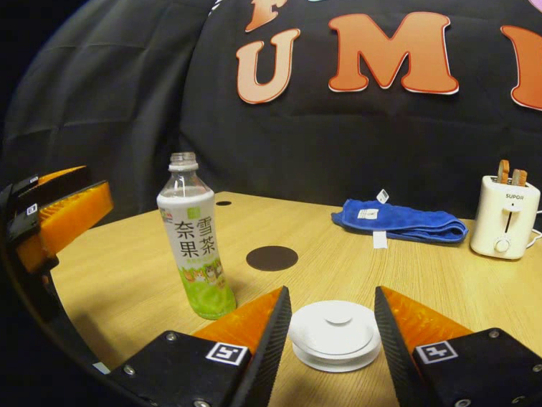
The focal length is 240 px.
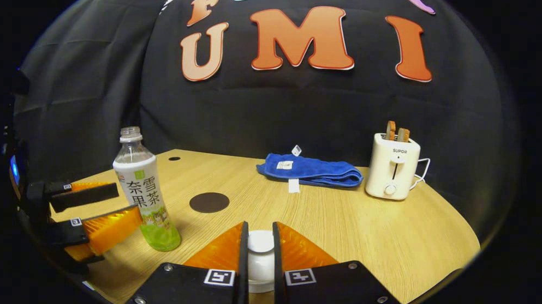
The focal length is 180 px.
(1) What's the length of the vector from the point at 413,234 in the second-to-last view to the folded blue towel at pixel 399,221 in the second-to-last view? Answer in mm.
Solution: 55 mm
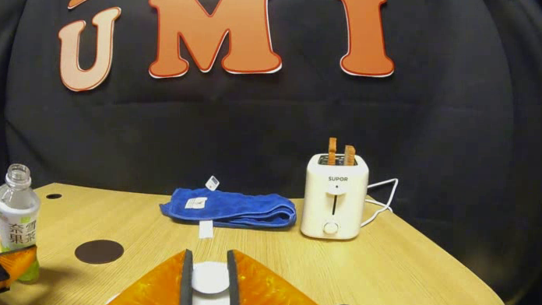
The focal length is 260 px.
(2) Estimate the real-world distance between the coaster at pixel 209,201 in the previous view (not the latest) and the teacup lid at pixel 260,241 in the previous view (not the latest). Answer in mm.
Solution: 281 mm
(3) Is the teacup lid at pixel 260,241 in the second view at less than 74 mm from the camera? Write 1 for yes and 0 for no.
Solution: 0
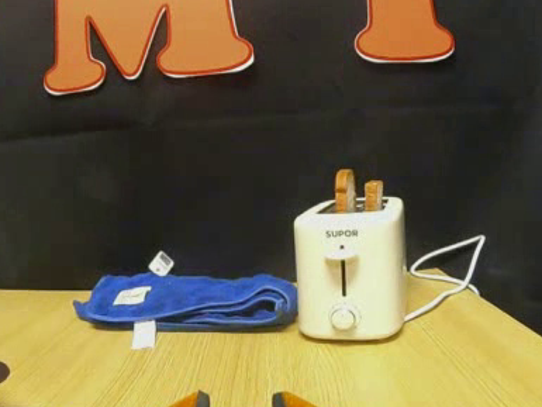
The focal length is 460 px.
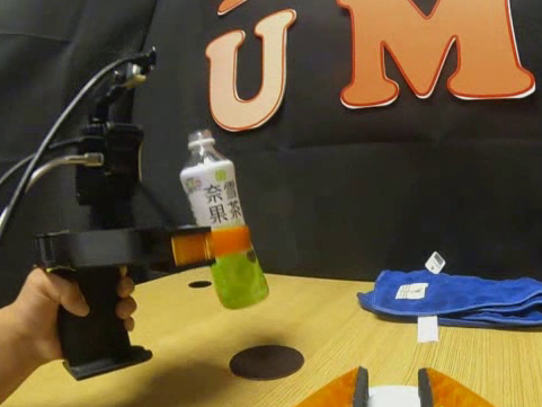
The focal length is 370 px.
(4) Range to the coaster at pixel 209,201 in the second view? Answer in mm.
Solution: 364 mm
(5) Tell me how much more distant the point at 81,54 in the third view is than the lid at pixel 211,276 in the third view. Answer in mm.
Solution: 460 mm
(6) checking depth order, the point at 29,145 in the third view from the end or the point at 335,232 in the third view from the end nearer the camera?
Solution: the point at 335,232 in the third view from the end
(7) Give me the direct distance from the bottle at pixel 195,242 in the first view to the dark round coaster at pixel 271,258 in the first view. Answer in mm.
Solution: 212 mm
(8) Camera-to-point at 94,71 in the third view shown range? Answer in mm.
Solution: 588 mm
